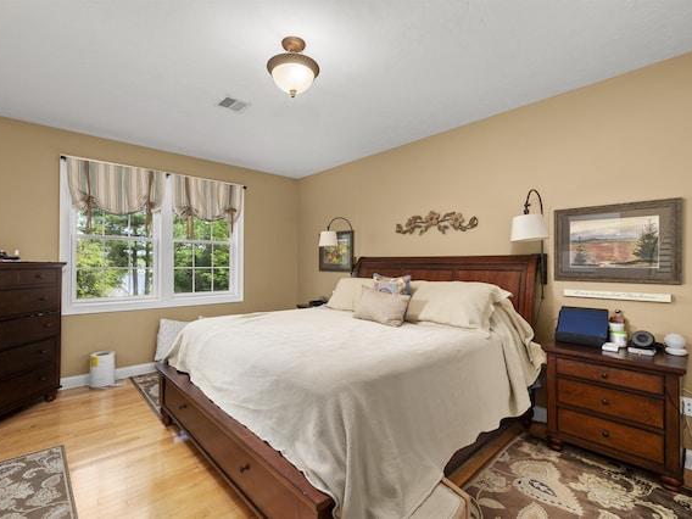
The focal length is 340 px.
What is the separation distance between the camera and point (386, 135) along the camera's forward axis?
11.9 ft

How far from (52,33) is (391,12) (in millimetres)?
1980

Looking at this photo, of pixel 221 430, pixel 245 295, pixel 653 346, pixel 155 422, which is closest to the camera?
pixel 221 430

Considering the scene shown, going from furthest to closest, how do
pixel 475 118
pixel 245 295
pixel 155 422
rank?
pixel 245 295, pixel 475 118, pixel 155 422

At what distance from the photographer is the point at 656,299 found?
7.70 feet

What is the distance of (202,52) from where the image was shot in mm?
2153

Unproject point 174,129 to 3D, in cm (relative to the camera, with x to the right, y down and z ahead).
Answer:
(-173, -131, 337)

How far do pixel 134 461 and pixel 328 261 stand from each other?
314cm

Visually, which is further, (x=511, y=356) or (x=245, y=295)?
(x=245, y=295)

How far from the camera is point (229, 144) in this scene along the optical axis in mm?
3789

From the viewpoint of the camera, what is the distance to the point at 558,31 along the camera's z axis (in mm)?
2037

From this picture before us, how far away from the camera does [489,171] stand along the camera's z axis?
10.5 feet

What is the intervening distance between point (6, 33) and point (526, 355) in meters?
3.97

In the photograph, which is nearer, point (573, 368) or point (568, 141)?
point (573, 368)

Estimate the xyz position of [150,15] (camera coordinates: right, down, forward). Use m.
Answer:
(-1.07, -1.33, 1.82)

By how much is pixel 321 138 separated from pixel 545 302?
264 cm

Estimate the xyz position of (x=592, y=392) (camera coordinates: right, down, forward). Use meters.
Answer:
(1.58, 0.86, 2.26)

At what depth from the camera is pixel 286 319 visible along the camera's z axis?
9.18 ft

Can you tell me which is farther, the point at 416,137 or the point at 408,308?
the point at 416,137

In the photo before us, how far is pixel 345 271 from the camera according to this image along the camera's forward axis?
4.54 m

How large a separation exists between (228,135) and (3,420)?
3.14 metres

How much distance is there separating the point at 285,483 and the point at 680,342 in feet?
8.11

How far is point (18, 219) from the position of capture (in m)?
3.08
